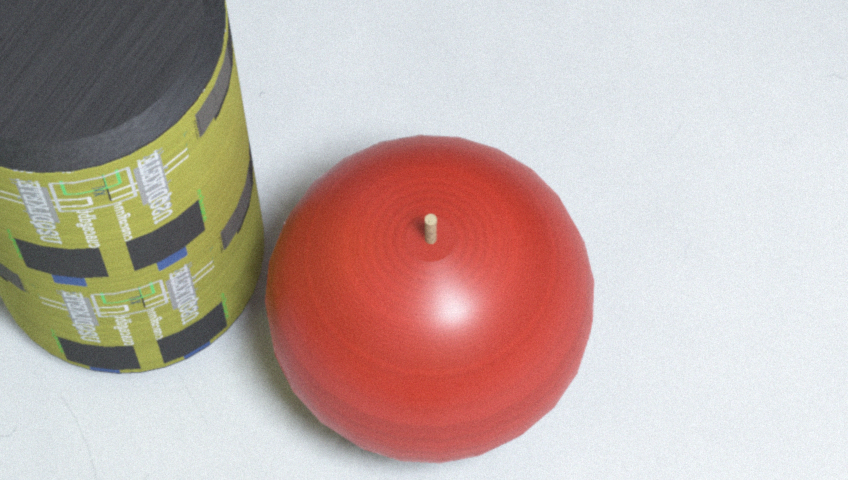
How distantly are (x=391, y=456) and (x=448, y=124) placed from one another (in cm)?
10.2

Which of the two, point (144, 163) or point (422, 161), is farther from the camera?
point (422, 161)

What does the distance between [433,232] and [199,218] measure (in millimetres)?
50

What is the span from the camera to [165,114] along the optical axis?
415 millimetres

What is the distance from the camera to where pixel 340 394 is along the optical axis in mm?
467

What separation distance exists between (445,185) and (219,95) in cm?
6.0

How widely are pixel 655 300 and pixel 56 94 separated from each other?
176 millimetres

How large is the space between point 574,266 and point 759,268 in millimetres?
76

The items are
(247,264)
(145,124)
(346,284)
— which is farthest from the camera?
(247,264)

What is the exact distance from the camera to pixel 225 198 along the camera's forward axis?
1.529 feet

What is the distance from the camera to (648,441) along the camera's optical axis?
0.514m

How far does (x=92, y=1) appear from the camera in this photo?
422 mm

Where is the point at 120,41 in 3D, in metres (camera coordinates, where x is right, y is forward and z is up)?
(-0.059, 0.418, 0.038)

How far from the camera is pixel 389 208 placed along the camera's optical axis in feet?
1.523

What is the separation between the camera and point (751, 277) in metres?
0.531

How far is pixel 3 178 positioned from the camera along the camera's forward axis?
418 mm

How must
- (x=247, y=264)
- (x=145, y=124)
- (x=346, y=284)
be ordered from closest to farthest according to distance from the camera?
(x=145, y=124) → (x=346, y=284) → (x=247, y=264)

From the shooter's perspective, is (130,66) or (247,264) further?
(247,264)

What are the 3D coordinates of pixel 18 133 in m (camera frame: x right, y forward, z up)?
(-0.077, 0.410, 0.020)

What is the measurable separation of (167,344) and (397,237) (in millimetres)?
74

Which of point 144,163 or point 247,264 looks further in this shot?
point 247,264

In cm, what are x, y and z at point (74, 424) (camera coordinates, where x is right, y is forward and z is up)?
(-8.3, 51.6, -4.4)

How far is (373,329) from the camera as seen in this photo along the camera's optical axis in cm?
45.8
